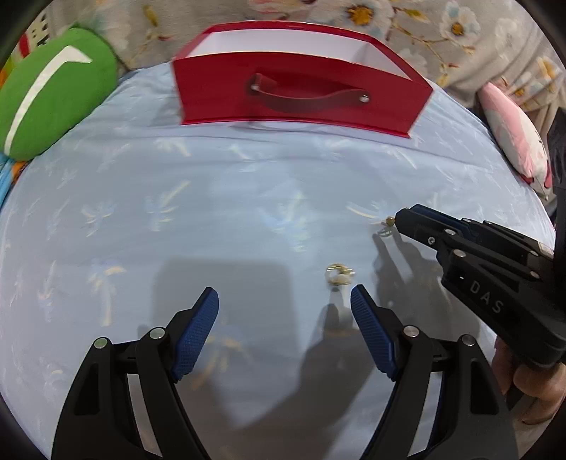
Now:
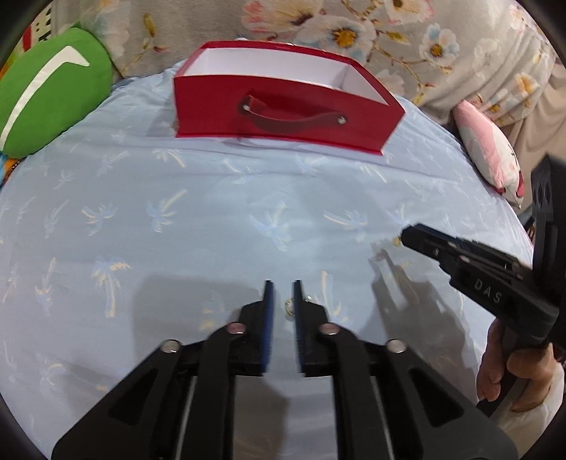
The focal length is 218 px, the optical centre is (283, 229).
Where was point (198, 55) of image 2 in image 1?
[203, 38]
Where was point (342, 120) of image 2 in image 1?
[365, 99]
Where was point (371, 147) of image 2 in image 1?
[398, 129]
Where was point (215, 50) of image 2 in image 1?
[221, 33]
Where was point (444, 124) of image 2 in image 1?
[470, 107]
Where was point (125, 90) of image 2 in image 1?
[131, 82]
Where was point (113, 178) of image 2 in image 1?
[113, 173]
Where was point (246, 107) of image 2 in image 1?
[255, 86]
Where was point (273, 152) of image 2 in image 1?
[288, 135]
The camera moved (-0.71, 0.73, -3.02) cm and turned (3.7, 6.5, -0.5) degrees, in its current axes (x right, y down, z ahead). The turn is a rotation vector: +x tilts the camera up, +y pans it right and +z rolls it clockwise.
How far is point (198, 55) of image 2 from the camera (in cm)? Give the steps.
Same point in image 1: (203, 38)
Lens distortion: too large to triangulate
Depth ≈ 27.0 cm
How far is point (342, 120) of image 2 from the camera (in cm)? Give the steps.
Same point in image 1: (365, 99)
Lens distortion: too large to triangulate
Depth ≈ 26.7 cm
